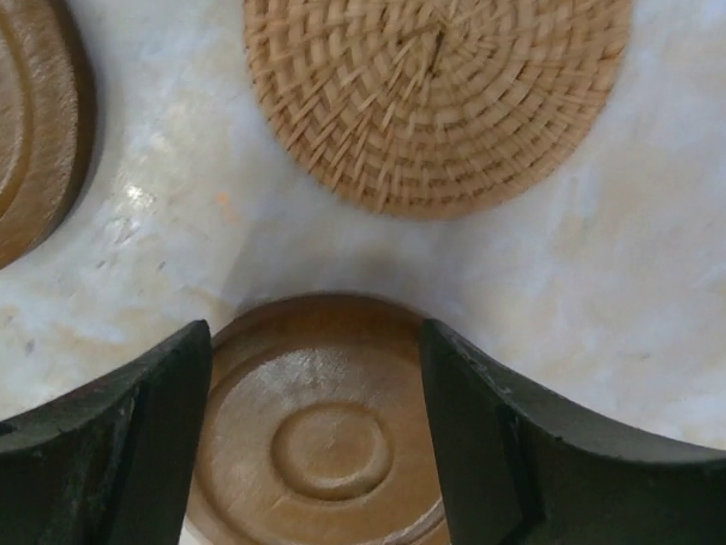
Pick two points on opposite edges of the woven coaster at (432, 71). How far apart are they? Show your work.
True size ≈ 9.2 cm
Edge pixels: (258, 93), (607, 93)
Size in pixels = 607 − 258 = 349 px
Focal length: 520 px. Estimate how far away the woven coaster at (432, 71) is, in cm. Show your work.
Depth = focal length × true size / size in pixels = 520 × 9.2 / 349 = 13.7 cm
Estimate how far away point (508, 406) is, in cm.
8.6
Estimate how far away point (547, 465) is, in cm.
6.7
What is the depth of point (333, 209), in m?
0.15
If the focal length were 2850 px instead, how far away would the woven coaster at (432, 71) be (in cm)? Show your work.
Depth = focal length × true size / size in pixels = 2850 × 9.2 / 349 = 75.1 cm
